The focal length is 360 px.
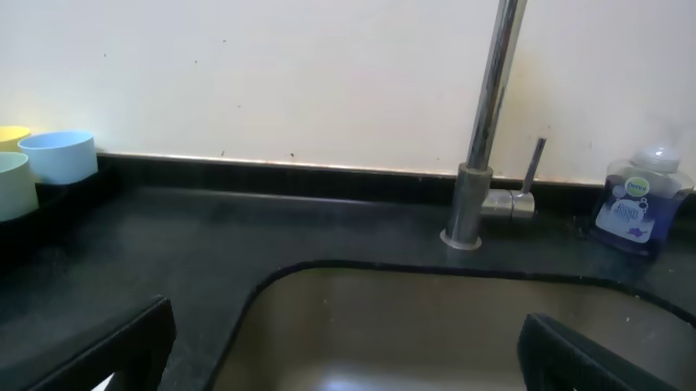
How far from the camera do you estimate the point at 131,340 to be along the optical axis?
7.8cm

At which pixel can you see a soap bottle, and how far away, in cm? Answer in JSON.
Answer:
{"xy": [642, 201], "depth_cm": 39.9}

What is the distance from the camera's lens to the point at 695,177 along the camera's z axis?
47.6 centimetres

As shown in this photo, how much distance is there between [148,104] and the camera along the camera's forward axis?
0.481 m

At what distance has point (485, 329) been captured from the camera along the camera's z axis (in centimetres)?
41.5

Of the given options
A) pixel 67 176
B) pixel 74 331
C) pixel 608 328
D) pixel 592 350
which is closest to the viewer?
pixel 592 350

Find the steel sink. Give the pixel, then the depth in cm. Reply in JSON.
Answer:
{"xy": [436, 315], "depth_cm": 41.2}

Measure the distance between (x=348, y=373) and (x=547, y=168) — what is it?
1.252 ft

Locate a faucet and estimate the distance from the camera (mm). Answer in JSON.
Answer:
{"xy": [485, 129], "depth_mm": 366}

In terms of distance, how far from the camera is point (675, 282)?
0.377 m

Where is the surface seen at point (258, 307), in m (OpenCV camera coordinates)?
(-0.084, 0.104, 0.338)

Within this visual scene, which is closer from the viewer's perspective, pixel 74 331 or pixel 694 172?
pixel 74 331

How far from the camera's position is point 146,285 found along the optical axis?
0.340m

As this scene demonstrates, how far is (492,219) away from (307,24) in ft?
1.117

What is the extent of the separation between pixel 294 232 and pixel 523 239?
0.929 ft

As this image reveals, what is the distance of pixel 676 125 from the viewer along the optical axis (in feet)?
1.485

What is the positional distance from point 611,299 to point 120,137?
2.133 feet

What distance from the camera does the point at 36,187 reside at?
0.435m

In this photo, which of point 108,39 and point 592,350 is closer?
point 592,350

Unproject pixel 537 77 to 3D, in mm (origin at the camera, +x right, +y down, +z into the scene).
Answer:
(237, -150, 438)
